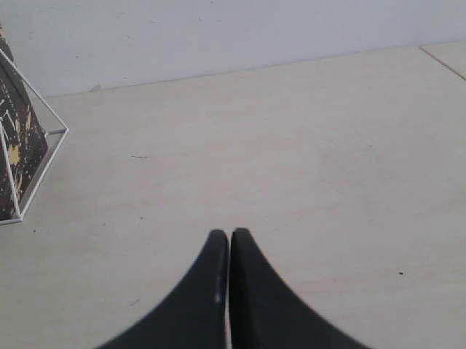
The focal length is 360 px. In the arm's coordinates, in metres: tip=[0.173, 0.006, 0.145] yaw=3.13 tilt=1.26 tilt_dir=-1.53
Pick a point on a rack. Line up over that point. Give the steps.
Rack: at (33, 157)
Where the gripper would land: below the image
Error right in the image ≈ -0.273 m
Error up in the image ≈ 0.290 m
Image right, in the arm's axes = (cos(yaw), sin(yaw)) = (cos(3.13), sin(3.13)) = (-1.000, 0.012)
Image up, in the arm's axes = (-sin(yaw), cos(yaw)) = (-0.012, -1.000)
Move = error right × image right + error up × image up = -0.273 × (-1.000, 0.012) + 0.290 × (-0.012, -1.000) = (0.270, -0.293) m
Goal = tip + move = (0.173, 0.006) + (0.270, -0.293) = (0.443, -0.287) m
Length of the move = √(0.270² + (-0.293)²) = 0.398 m
Lined up before the move (within 0.02 m)? 0.398 ≥ 0.02, so no
